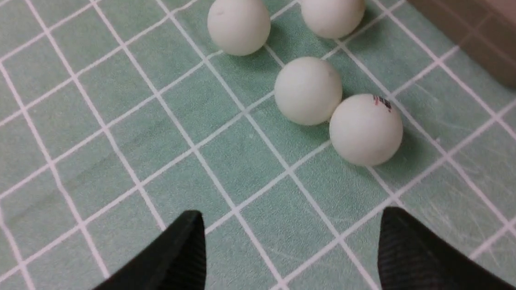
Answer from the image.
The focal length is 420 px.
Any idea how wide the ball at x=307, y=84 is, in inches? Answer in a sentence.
Measured across, the ball at x=307, y=84 comes to 1.5 inches.

